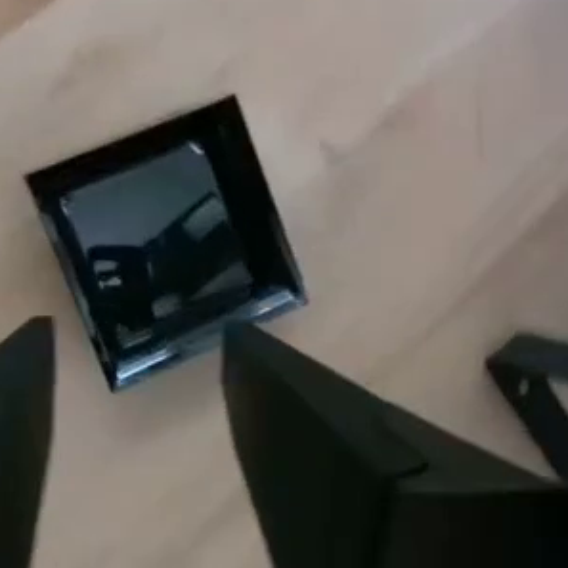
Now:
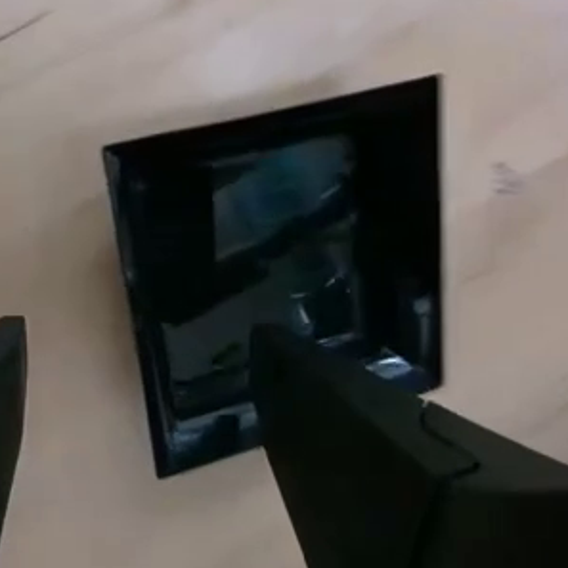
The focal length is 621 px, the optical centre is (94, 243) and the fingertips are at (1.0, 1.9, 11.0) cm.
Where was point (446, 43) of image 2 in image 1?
[252, 73]
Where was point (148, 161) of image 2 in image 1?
[61, 183]
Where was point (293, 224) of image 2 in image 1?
[176, 210]
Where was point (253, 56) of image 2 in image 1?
[120, 107]
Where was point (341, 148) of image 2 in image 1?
[195, 154]
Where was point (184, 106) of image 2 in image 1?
[81, 147]
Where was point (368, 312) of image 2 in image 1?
[249, 264]
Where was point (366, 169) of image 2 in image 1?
[211, 163]
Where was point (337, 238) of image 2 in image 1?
[211, 214]
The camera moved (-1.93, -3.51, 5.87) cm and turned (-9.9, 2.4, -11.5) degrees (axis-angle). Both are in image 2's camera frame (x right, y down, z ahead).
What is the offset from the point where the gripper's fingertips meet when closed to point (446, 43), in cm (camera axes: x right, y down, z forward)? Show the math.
Match in image 1: (252, 73)
Lens distortion: small
With the camera's turn undone = (252, 73) rotated by (9.9, -2.4, 11.5) degrees = (276, -11)
Shift in x = 276 − 446 = -170 px
Pixels from centre = 276 − 94 = 182 px
Depth = (focal length × move right − pixels from centre × move ahead) / shift = (621 × (-1.93) − 182 × 5.87) / (-170) = (-1198.53 − 1068.34) / (-170) = -2266.87 / (-170) = 13.3 cm
Right of the camera = (x − centre x) × depth / focal length = (446 − 94) × 13.3 / 621 = 7.5 cm
Down from the camera = (y − centre y) × depth / focal length = (43 − 243) × 13.3 / 621 = -4.3 cm
Offset = (right, down, depth) − fingertips = (7.5, -4.3, 13.3) − (1.0, 1.9, 11.0) = (6.5, -6.2, 2.3) cm
Between the fingers? no
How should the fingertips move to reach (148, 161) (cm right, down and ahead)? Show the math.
Match in image 1: (61, 183)
Lens distortion: small
With the camera's turn undone = (61, 183) rotated by (9.9, -2.4, 11.5) degrees = (58, 64)
Shift in y = 64 − 161 = -97 px
Pixels from centre = 64 − 243 = -179 px
Depth = (focal length × move down − pixels from centre × move ahead) / shift = (621 × (-3.51) − (-179) × 5.87) / (-97) = (-2179.71 − (-1050.73)) / (-97) = -1128.98 / (-97) = 11.6 cm
Right of the camera = (x − centre x) × depth / focal length = (148 − 94) × 11.6 / 621 = 1.0 cm
Down from the camera = (y − centre y) × depth / focal length = (161 − 243) × 11.6 / 621 = -1.5 cm
Offset = (right, down, depth) − fingertips = (1.0, -1.5, 11.6) − (1.0, 1.9, 11.0) = (0.0, -3.4, 0.6) cm
Between the fingers? no
